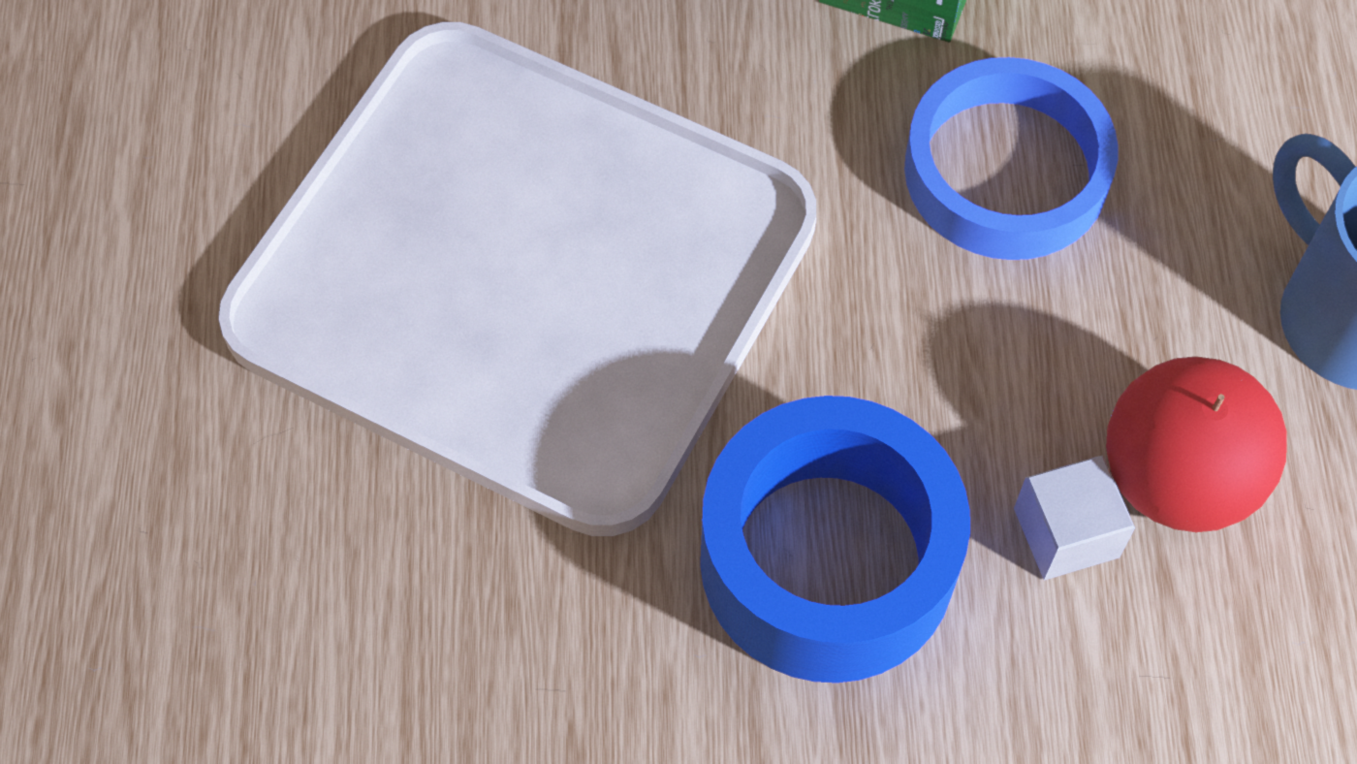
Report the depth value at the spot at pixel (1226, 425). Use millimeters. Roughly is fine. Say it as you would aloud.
Eight hundred twenty-nine millimetres.
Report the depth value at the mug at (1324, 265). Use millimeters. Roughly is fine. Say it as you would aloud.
Eight hundred sixty-eight millimetres.
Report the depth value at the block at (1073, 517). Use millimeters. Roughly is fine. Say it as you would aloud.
Eight hundred forty-six millimetres.
